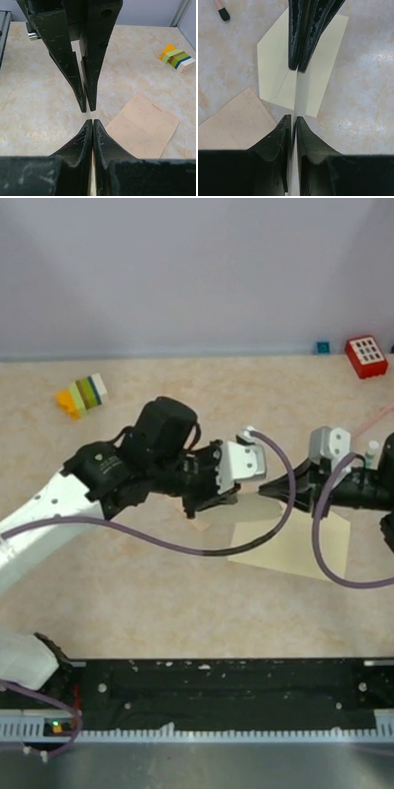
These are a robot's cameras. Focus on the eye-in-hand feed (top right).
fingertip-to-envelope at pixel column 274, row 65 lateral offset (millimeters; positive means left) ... 41
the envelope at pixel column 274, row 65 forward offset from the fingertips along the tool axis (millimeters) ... 220
